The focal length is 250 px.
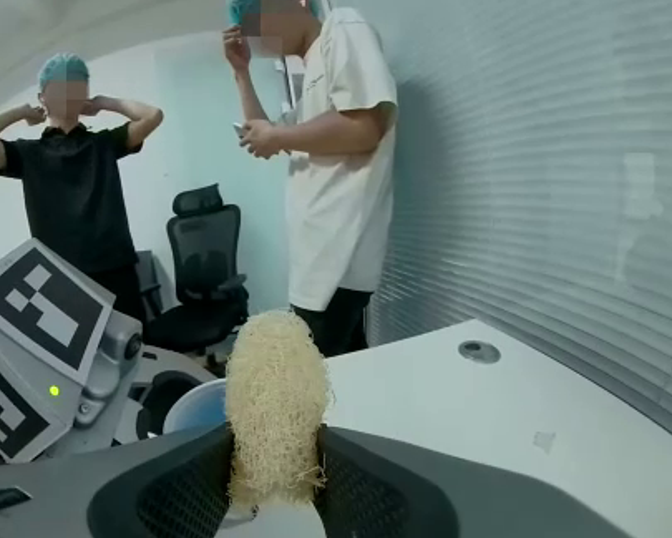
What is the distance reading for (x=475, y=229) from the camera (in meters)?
0.519

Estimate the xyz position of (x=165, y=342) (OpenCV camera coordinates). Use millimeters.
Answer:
(-759, 327, 920)

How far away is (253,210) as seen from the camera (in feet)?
5.403

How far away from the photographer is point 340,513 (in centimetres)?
6.9

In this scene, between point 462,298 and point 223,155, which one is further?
point 223,155

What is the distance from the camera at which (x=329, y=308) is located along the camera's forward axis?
0.536 metres

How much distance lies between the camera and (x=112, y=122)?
3.844 feet

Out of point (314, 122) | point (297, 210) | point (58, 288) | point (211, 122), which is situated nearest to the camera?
point (58, 288)

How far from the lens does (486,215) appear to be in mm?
486

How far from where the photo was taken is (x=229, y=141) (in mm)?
1516

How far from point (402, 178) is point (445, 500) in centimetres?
76.2

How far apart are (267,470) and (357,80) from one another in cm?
57.1

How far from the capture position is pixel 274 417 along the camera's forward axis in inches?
3.43

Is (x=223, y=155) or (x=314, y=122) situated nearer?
(x=314, y=122)

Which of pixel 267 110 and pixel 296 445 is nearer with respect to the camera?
pixel 296 445

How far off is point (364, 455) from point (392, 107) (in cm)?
53.6

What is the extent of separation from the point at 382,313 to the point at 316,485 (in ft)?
2.862

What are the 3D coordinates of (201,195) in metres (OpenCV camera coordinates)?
(-0.761, -0.449, 1.298)

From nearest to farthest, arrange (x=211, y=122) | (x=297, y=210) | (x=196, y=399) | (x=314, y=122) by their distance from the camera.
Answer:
(x=196, y=399)
(x=314, y=122)
(x=297, y=210)
(x=211, y=122)

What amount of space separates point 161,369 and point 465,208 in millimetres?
599

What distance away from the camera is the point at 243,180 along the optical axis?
1.589 meters

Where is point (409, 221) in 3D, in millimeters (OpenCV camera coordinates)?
(210, -136, 728)

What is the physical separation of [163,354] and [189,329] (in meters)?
1.033
